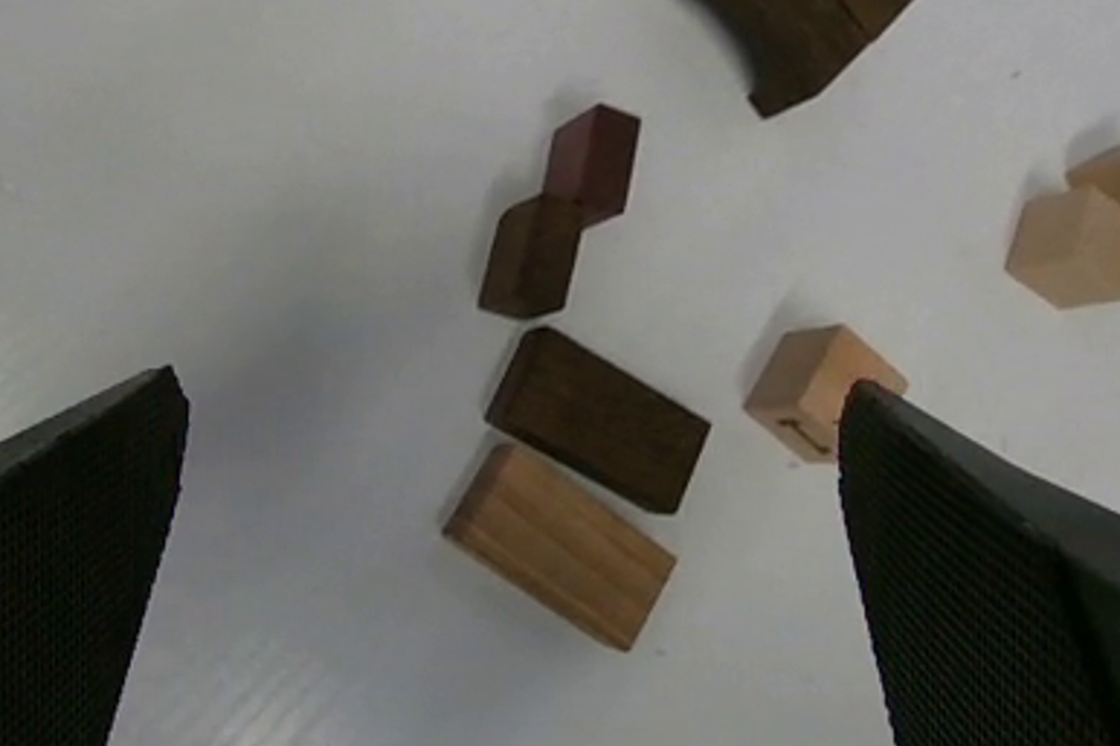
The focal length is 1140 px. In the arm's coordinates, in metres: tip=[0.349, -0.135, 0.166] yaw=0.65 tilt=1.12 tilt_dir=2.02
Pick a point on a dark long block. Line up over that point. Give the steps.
Dark long block: at (599, 419)
Where the gripper would land: (294, 442)
Offset right in the picture ≈ 0.080 m
Offset up in the picture ≈ 0.008 m
Picture right, in the arm's axes = (cos(yaw), sin(yaw)) = (cos(0.65), sin(0.65)) = (0.796, 0.605)
Picture up, in the arm's axes = (-sin(yaw), cos(yaw)) = (-0.605, 0.796)
Move = offset right × picture right + offset up × picture up = 0.080 × (0.796, 0.605) + 0.008 × (-0.605, 0.796) = (0.059, 0.055) m
Target = tip + move = (0.349, -0.135) + (0.059, 0.055) = (0.408, -0.080) m
Distance to move = √(0.059² + 0.055²) = 0.081 m
Lined up before moving (within 0.02 m)? 0.081 ≥ 0.02, so no
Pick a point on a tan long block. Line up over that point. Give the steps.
Tan long block: at (558, 547)
Where the gripper would land: (294, 442)
Offset right in the picture ≈ 0.070 m
Offset up in the picture ≈ -0.025 m
Picture right, in the arm's axes = (cos(yaw), sin(yaw)) = (cos(0.65), sin(0.65)) = (0.796, 0.605)
Picture up, in the arm's axes = (-sin(yaw), cos(yaw)) = (-0.605, 0.796)
Move = offset right × picture right + offset up × picture up = 0.070 × (0.796, 0.605) + (-0.025) × (-0.605, 0.796) = (0.071, 0.022) m
Target = tip + move = (0.349, -0.135) + (0.071, 0.022) = (0.420, -0.113) m
Distance to move = √(0.071² + 0.022²) = 0.074 m
Lined up before moving (within 0.02 m)? 0.074 ≥ 0.02, so no
